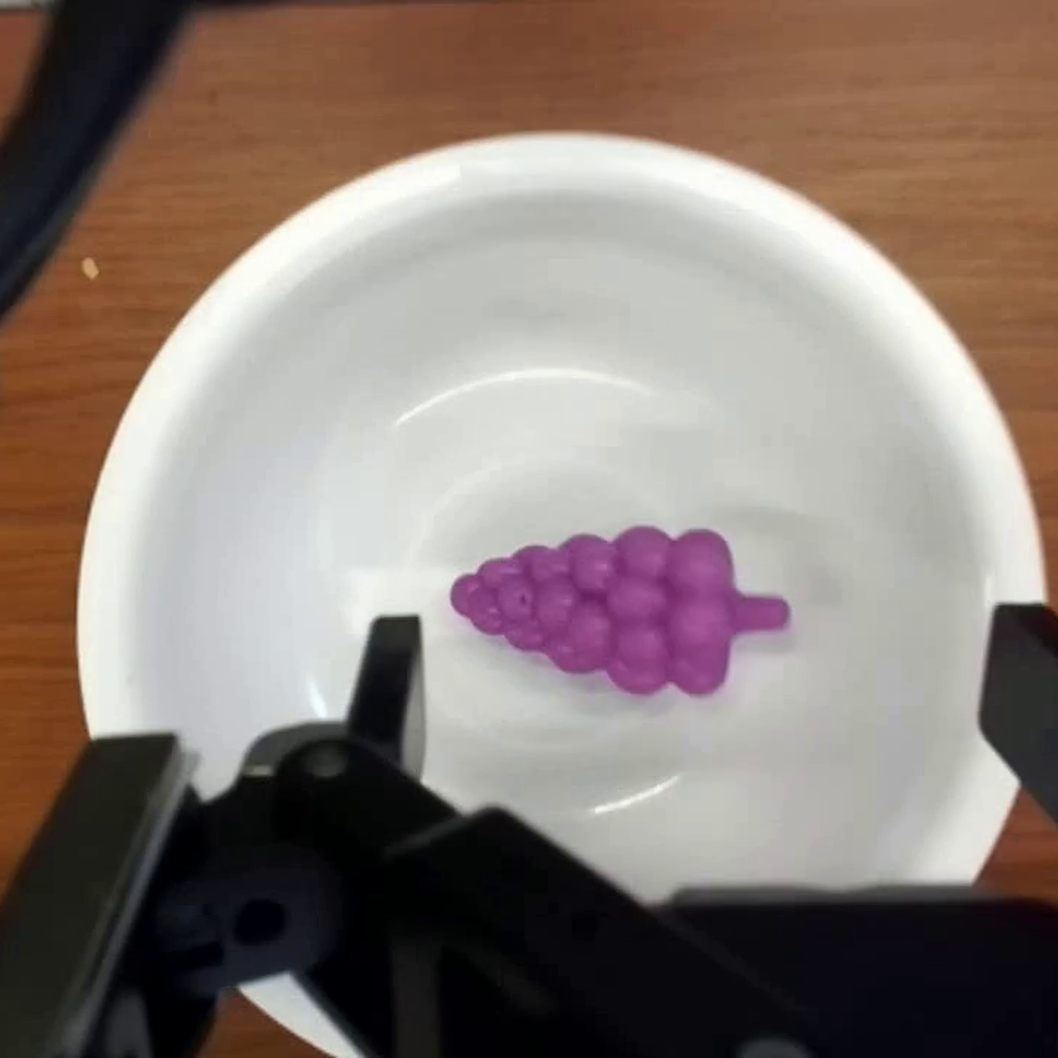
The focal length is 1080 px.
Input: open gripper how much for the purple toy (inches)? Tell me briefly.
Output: Looks like 1.7 inches.
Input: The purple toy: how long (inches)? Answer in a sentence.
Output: It comes to about 3.6 inches.
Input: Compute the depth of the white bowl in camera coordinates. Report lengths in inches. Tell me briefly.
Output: Estimated at 11.2 inches.
